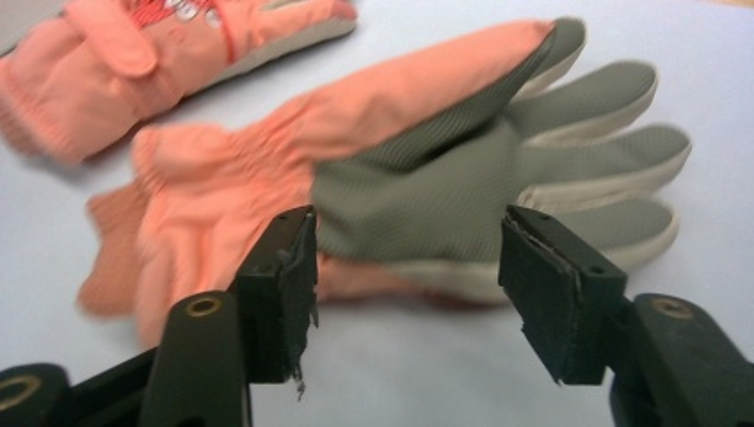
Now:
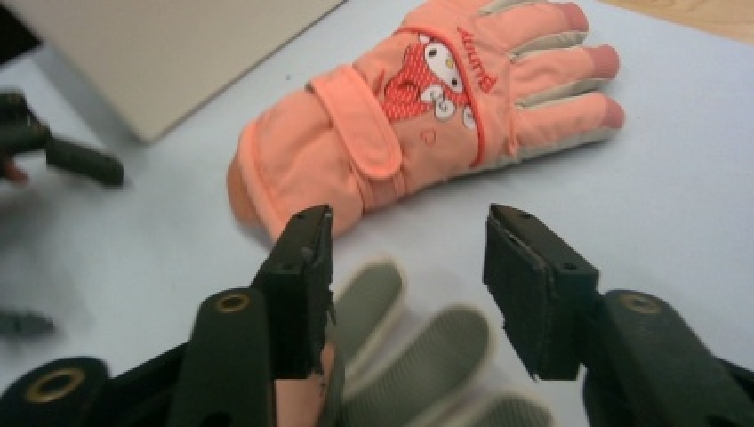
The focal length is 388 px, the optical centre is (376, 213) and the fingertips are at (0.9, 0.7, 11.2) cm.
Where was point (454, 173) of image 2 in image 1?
[213, 69]
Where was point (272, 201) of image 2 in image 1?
[31, 110]
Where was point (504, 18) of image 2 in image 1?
out of view
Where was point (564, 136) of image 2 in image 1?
[301, 27]
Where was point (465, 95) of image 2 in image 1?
[208, 2]
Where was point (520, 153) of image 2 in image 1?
[267, 46]
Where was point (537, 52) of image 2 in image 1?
out of view
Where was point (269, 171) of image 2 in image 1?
[24, 83]
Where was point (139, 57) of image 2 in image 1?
out of view
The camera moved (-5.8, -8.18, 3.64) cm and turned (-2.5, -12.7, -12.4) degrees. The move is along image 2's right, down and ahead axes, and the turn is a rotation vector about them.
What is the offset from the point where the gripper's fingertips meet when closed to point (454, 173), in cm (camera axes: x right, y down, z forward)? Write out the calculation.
Match in image 1: (213, 69)
Lens distortion: small
With the camera's turn undone = (213, 69) rotated by (2.5, 12.7, 12.4) degrees = (339, 37)
Shift in y = 37 − 173 = -136 px
Pixels from centre = 37 − 213 = -176 px
Depth = (focal length × move down − pixels from centre × move ahead) / shift = (388 × (-8.18) − (-176) × 3.64) / (-136) = (-3173.84 − (-640.64)) / (-136) = -2533.2 / (-136) = 18.6 cm
Right of the camera = (x − centre x) × depth / focal length = (454 − 376) × 18.6 / 388 = 3.7 cm
Down from the camera = (y − centre y) × depth / focal length = (173 − 213) × 18.6 / 388 = -1.9 cm
Offset = (right, down, depth) − fingertips = (3.7, -1.9, 18.6) − (0.9, 0.7, 11.2) = (2.8, -2.6, 7.4) cm
Between the fingers? no
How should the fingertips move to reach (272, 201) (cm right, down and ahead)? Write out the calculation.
Match in image 1: (31, 110)
Lens distortion: small
With the camera's turn undone = (31, 110) rotated by (2.5, 12.7, 12.4) degrees = (184, 53)
Shift in y = 53 − 201 = -148 px
Pixels from centre = 53 − 213 = -160 px
Depth = (focal length × move down − pixels from centre × move ahead) / shift = (388 × (-8.18) − (-160) × 3.64) / (-148) = (-3173.84 − (-582.4)) / (-148) = -2591.44 / (-148) = 17.5 cm
Right of the camera = (x − centre x) × depth / focal length = (272 − 376) × 17.5 / 388 = -4.7 cm
Down from the camera = (y − centre y) × depth / focal length = (201 − 213) × 17.5 / 388 = -0.5 cm
Offset = (right, down, depth) − fingertips = (-4.7, -0.5, 17.5) − (0.9, 0.7, 11.2) = (-5.6, -1.2, 6.3) cm
Between the fingers? no
